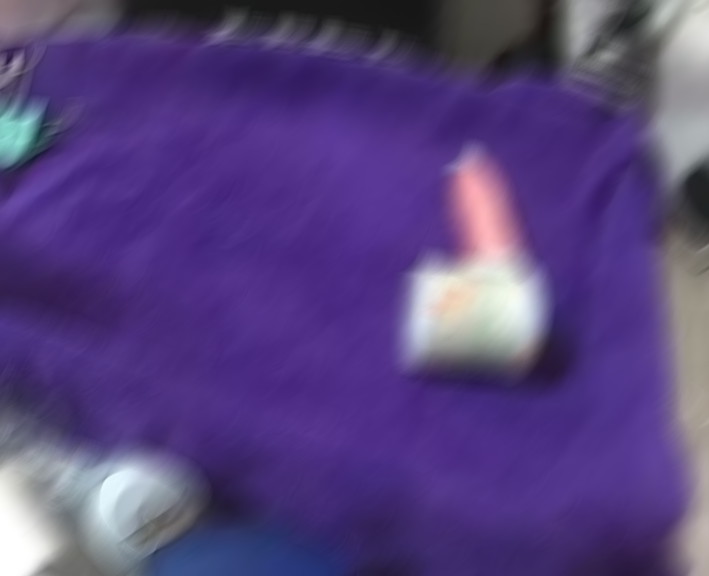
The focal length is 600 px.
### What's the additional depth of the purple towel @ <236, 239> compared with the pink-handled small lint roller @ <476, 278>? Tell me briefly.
Around 4.9 cm, I think.

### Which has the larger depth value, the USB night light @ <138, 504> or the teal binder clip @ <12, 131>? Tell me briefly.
The teal binder clip, it's more distant.

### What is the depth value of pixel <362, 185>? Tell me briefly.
Roughly 23.9 cm.

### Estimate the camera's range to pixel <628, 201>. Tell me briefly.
Somewhere near 20.4 cm.

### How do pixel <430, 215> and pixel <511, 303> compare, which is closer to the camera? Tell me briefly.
Pixel <511, 303>, I think.

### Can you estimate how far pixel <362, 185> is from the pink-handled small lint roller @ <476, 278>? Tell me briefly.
That's roughly 9.4 cm.

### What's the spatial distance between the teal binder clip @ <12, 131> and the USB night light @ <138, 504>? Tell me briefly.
approx 21.6 cm

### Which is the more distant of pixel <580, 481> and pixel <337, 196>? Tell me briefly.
Looks like pixel <337, 196>.

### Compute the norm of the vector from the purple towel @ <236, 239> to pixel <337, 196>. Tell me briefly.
About 4.6 cm, straight-line.

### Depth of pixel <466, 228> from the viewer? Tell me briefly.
Estimated at 21.7 cm.

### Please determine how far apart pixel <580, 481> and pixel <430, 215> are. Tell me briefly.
Somewhere around 12.6 cm.

